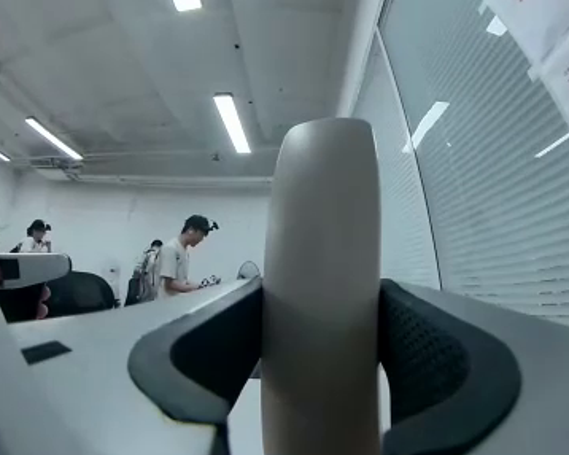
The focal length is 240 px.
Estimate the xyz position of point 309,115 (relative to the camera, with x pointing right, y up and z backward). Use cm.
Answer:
(36.5, 177.2, -351.1)

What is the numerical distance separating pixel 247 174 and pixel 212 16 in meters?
2.887

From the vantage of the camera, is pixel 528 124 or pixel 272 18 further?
pixel 272 18

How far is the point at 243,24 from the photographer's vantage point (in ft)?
6.416

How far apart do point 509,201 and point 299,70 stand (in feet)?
9.826

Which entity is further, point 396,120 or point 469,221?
point 396,120

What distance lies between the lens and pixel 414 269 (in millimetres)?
847

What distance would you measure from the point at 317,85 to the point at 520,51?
307.5 cm

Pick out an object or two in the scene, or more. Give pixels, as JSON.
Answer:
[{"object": "handset", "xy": [323, 309]}]

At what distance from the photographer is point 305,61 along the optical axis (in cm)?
244.0

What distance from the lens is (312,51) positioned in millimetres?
2278

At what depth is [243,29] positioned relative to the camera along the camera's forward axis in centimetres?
202.3

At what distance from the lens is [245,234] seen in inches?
176.85

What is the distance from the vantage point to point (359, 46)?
47.51 inches

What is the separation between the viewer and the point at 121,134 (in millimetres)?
4373

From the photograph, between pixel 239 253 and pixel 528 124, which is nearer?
pixel 528 124

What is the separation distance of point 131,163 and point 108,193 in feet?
2.703

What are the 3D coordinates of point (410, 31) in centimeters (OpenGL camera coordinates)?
(45.7, 70.8, -60.7)
